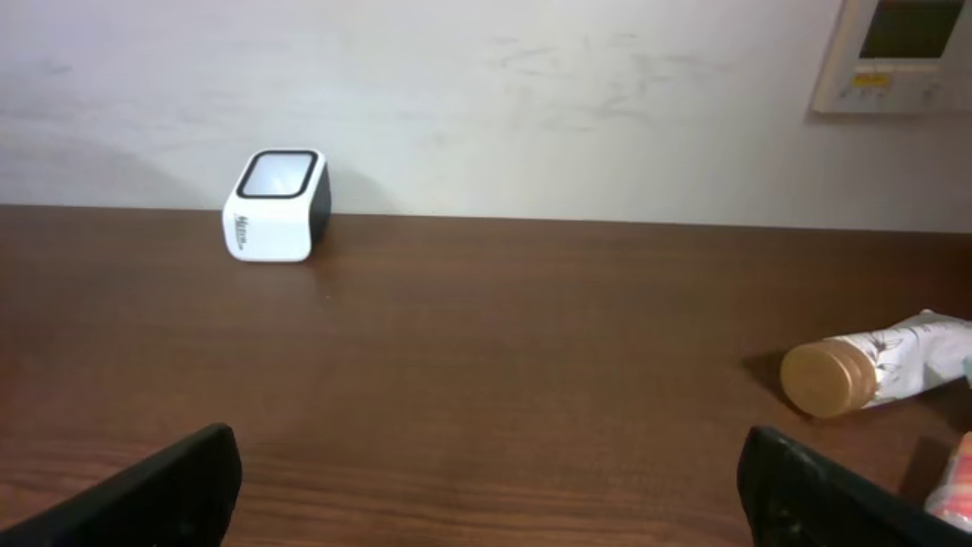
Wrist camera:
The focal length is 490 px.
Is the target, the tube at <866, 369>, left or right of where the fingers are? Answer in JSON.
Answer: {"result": "right"}
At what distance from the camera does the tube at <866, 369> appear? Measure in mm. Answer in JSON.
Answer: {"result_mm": 311}
